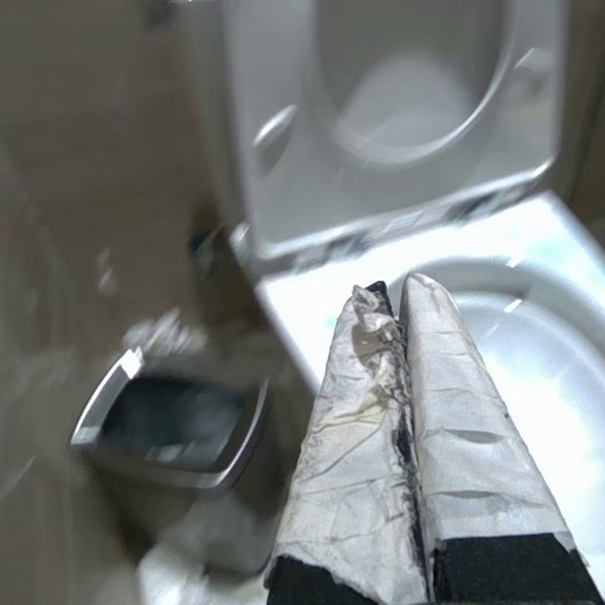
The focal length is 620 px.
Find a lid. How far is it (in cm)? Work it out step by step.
Position in the image: (384, 119)
Opposite edges: (202, 121), (557, 121)
Span in pixels = 557 - 202 = 355 px
Real span ≈ 42.0 cm
Distance = focal length * real span / span in pixels = 620 * 42.0 / 355 = 73.4 cm
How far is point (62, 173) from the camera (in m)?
0.959
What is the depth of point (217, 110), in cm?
66.5
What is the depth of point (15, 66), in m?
0.828
